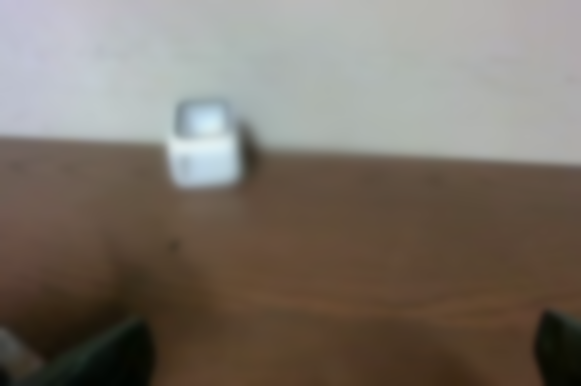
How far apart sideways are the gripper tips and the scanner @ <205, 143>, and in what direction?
16.5cm to the left

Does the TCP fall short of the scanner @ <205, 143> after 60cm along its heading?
no

